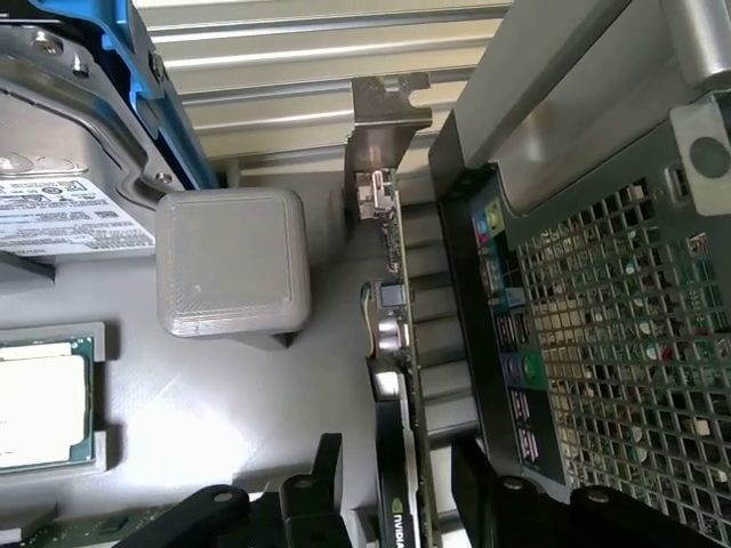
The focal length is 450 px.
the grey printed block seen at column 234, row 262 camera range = 8cm
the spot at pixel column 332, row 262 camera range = 23cm
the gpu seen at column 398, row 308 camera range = 14cm
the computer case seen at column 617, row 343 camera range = 13cm
